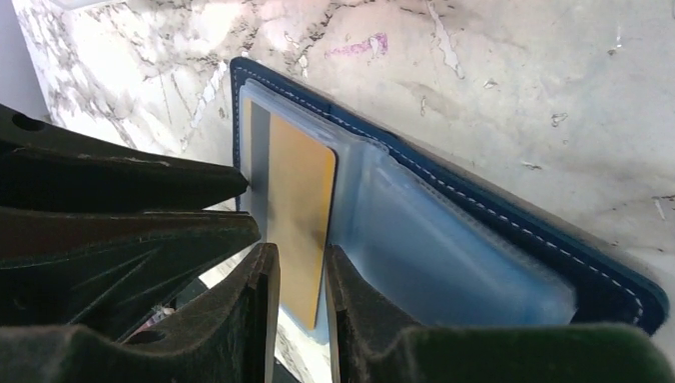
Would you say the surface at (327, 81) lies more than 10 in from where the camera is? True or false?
false
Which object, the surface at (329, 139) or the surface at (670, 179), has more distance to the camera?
surface at (329, 139)
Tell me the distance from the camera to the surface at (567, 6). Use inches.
3
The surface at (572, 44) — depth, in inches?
3
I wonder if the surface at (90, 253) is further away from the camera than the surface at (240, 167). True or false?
false
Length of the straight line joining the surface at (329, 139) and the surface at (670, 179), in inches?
3
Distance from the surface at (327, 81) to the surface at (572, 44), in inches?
3
